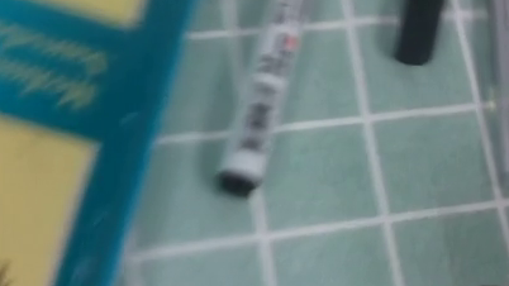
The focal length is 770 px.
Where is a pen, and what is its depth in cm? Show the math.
Position in the image: (241, 174)
Endpoints: (266, 24), (300, 35)
Size in pixels = sqrt((300 - 266)^2 + (35 - 24)^2) = 36 px
Physical size ≈ 1.3 cm
Depth = focal length * physical size / size in pixels = 770 * 1.3 / 36 = 27.8 cm
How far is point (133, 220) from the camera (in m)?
0.263
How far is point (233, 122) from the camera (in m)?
0.274
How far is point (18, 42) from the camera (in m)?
0.247
